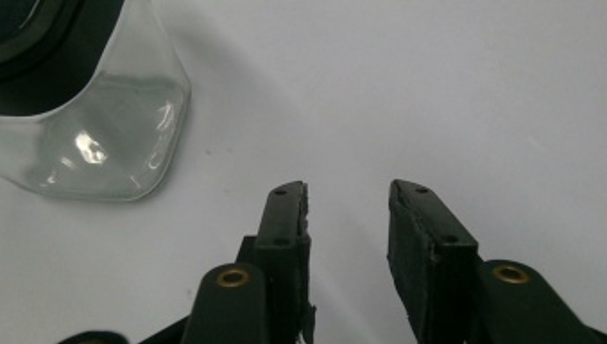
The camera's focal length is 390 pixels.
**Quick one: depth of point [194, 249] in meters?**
By my estimate, point [194, 249] is 0.16 m from the camera.

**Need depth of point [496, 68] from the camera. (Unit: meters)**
The distance from the camera to point [496, 68] is 0.19 m.

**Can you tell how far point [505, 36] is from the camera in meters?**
Along the camera's viewing axis, point [505, 36] is 0.20 m out.

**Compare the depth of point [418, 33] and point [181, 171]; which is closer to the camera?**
Of point [418, 33] and point [181, 171], the one in front from the camera's view is point [181, 171].

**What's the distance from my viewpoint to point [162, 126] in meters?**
The distance from the camera to point [162, 126] is 0.19 m.

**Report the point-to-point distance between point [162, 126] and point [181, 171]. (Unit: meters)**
Point [162, 126] and point [181, 171] sit about 0.03 m from each other.

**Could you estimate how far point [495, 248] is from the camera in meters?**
From where the picture was taken, point [495, 248] is about 0.15 m away.

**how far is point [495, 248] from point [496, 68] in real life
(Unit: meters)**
The vector from point [496, 68] to point [495, 248] has a length of 0.09 m.

